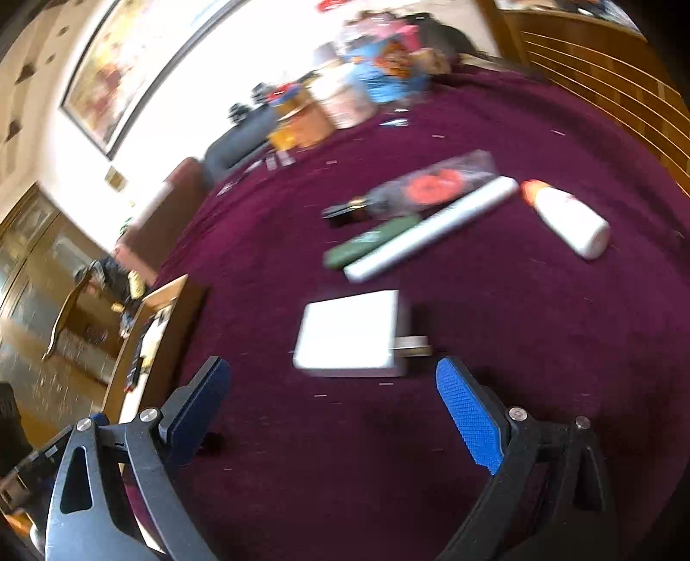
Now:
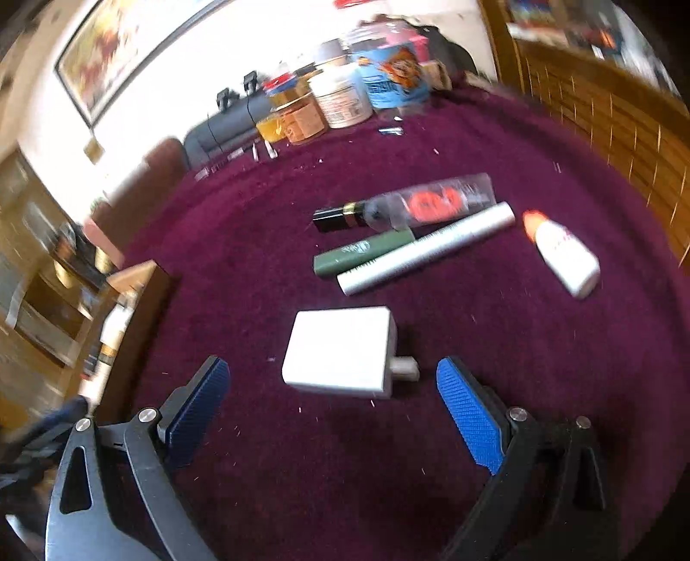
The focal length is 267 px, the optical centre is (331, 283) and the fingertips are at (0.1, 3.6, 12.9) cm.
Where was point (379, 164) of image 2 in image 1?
[385, 156]
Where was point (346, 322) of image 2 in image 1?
[352, 308]
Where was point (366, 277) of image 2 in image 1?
[374, 264]
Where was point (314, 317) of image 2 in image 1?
[323, 307]
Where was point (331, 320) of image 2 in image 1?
[339, 308]
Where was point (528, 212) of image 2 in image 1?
[527, 181]
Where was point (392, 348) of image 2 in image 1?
[403, 328]
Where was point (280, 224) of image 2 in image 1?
[298, 226]
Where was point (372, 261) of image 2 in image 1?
[378, 249]
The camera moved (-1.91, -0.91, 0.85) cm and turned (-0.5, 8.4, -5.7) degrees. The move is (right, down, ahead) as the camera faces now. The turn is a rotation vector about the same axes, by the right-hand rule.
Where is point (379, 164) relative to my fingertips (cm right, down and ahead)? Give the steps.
In image 1: (385, 156)
Lens distortion: too large to triangulate
Depth by eye ≈ 28.6 cm
Right of the camera ≈ 5.6 cm
Down from the camera ≈ -14.0 cm
Offset = (right, down, depth) - fingertips = (5.6, -14.0, 28.6) - (0.1, 3.6, 12.9) = (5.5, -17.6, 15.7) cm
Is that point where the fingertips would close? no
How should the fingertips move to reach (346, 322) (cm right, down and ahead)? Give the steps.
In image 1: (352, 308)
Lens distortion: small
Without the rotation = (352, 308) rotated by (0.5, -8.4, 5.7) degrees = (310, 306)
Disparity in x = 310 - 346 = -36 px
Pixels from centre = 310 - 331 = -21 px
Depth = (focal length × move right - pixels from centre × move ahead) / disparity = (267 × (-1.91) - (-21) × 0.85) / (-36) = (-509.97 - (-17.85)) / (-36) = -492.12 / (-36) = 13.7 cm
Right of the camera = (x - centre x) × depth / focal length = (346 - 331) × 13.7 / 267 = 0.8 cm
Down from the camera = (y - centre y) × depth / focal length = (322 - 283) × 13.7 / 267 = 2.0 cm
Offset = (right, down, depth) - fingertips = (0.8, 2.0, 13.7) - (0.1, 3.6, 12.9) = (0.7, -1.6, 0.8) cm
Is that point where the fingertips would close? maybe
